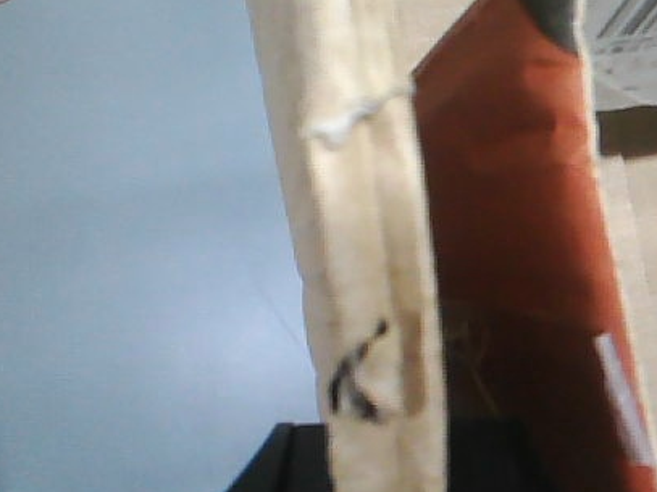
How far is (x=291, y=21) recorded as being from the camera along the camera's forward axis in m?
0.08

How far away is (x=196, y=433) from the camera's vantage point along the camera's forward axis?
1.07 m

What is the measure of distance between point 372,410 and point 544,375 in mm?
63

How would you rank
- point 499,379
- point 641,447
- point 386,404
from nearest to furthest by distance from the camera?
point 386,404 → point 641,447 → point 499,379

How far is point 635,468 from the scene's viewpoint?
112 millimetres

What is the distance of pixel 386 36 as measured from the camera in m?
0.08

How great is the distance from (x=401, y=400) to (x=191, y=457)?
3.412ft

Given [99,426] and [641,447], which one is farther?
[99,426]

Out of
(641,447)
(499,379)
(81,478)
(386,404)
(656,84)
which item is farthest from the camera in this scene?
(81,478)

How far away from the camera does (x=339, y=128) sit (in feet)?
0.25

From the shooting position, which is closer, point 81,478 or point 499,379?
point 499,379

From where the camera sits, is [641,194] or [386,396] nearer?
[386,396]

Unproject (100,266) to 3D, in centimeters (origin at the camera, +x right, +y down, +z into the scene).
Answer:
(-30.3, 2.8, 108.7)

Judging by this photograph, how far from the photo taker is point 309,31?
79 mm

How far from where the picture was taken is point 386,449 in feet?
0.25

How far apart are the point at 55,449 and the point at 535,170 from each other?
107.3 centimetres

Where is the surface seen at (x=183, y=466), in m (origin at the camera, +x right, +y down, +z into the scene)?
(-0.190, 0.292, 1.066)

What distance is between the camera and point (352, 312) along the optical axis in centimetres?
7.8

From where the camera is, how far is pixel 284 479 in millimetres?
96

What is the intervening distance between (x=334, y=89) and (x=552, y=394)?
73 millimetres

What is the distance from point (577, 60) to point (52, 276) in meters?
1.05

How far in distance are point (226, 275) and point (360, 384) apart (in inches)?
39.83

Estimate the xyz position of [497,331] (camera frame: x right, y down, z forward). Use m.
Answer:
(0.033, 0.017, 0.154)
